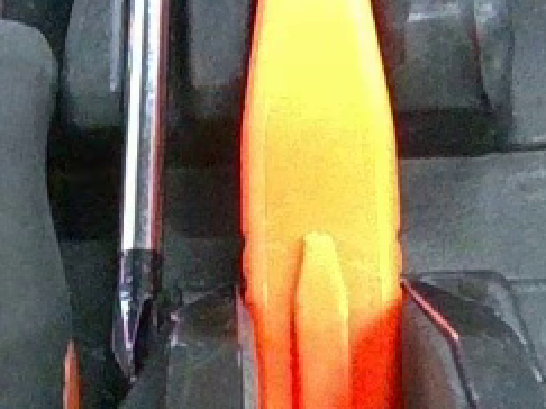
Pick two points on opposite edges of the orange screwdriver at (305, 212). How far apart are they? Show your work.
True size ≈ 1.7 cm
Endpoints: (244, 215), (399, 208)
Size in the image = sqrt((399 - 244)^2 + (215 - 208)^2) = 155 px
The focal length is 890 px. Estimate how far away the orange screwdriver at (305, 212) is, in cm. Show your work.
Distance from the camera = focal length * true size / size in the image = 890 * 1.7 / 155 = 9.8 cm
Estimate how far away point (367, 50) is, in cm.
9.9
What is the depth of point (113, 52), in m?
0.11
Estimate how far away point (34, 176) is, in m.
0.10
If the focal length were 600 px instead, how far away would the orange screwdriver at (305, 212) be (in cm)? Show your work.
Distance from the camera = focal length * true size / size in the image = 600 * 1.7 / 155 = 6.6 cm
